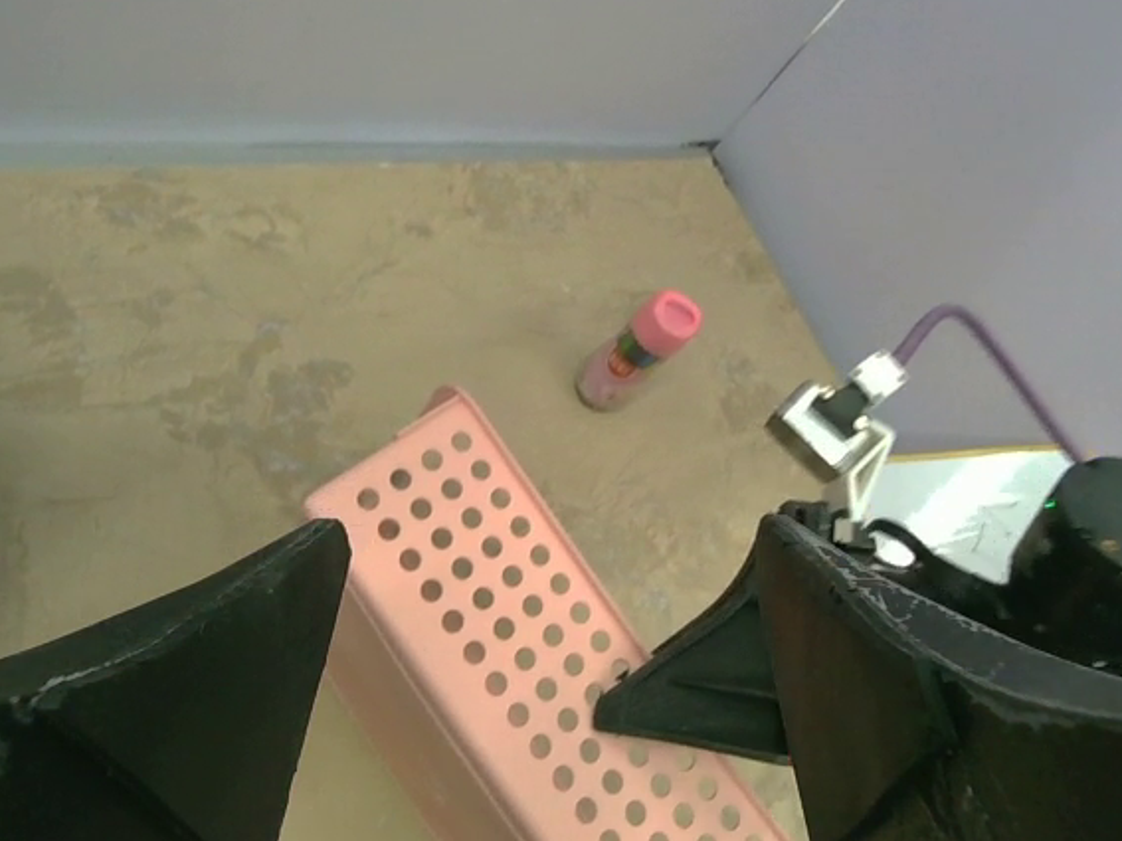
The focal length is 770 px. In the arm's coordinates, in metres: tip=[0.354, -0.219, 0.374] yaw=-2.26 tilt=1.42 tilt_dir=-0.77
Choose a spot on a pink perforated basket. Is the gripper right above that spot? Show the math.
Pink perforated basket: pixel (525, 638)
Going straight down, the gripper lands at: (267, 762)
Offset right in the picture: about 0.068 m
Offset up in the picture: about 0.030 m
Picture right, in the arm's axes = (cos(yaw), sin(yaw)) = (cos(-2.26), sin(-2.26)) = (-0.636, -0.772)
Picture up, in the arm's axes = (-sin(yaw), cos(yaw)) = (0.772, -0.636)
Move = offset right * picture right + offset up * picture up = 0.068 * (-0.636, -0.772) + 0.030 * (0.772, -0.636) = (-0.020, -0.072) m
Target = tip + move = (0.354, -0.219) + (-0.020, -0.072) = (0.334, -0.291) m
Length of the move = sqrt((-0.020)^2 + (-0.072)^2) = 0.075 m
Lined up (within 0.02 m)? 0.075 >= 0.02, so no
